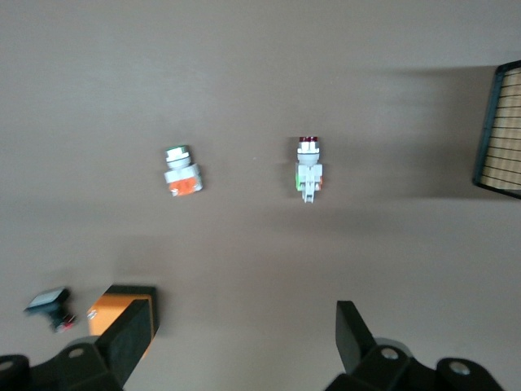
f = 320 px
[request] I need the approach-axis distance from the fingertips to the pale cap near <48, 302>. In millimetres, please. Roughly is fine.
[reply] 280 mm
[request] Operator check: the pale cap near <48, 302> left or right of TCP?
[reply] left
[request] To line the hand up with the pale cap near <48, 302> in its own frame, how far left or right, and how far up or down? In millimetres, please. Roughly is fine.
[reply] left 302 mm, down 113 mm
